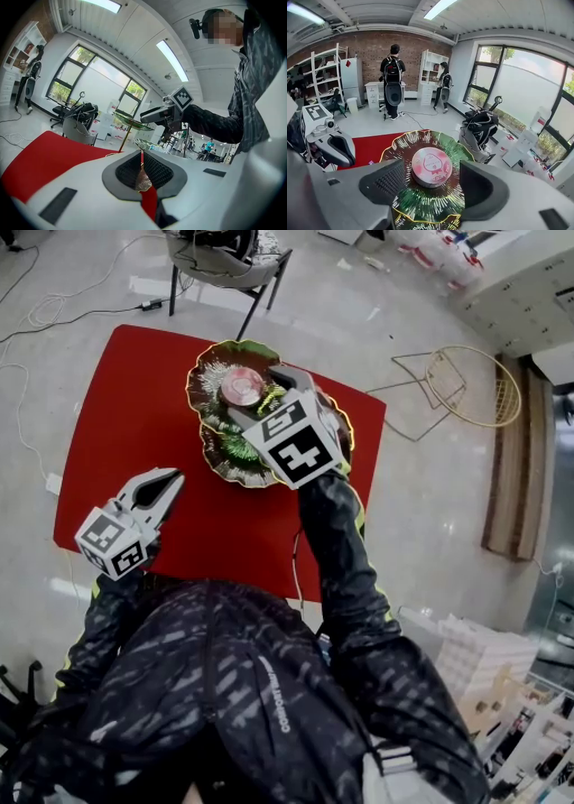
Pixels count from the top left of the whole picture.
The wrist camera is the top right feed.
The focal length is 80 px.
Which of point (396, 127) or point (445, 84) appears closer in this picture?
point (396, 127)

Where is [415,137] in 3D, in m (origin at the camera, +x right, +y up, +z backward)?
(-0.033, -0.049, -0.176)

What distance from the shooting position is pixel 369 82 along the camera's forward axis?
2409mm

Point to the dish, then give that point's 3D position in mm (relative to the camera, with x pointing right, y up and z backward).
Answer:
(396, 145), at (-65, -58, -146)

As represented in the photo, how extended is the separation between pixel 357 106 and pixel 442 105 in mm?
3001

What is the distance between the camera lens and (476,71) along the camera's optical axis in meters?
2.494

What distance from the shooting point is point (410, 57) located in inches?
101.60

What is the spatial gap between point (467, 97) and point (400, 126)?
8.632 feet

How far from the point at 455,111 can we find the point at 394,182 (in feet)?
10.352

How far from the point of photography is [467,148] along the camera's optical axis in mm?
676

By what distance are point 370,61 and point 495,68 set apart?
3918 millimetres

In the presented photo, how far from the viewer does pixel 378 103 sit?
7.601 ft

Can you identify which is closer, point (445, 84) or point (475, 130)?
point (475, 130)

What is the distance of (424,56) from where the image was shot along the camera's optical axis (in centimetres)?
250.5

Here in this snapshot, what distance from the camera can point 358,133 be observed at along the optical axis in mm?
1373

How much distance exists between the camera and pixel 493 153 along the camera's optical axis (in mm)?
1452

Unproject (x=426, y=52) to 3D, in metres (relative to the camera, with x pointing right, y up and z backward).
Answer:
(-0.152, 2.137, -2.433)

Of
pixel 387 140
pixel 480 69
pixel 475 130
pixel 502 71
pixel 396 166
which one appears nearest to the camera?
pixel 396 166

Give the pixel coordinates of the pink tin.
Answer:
[431,167]
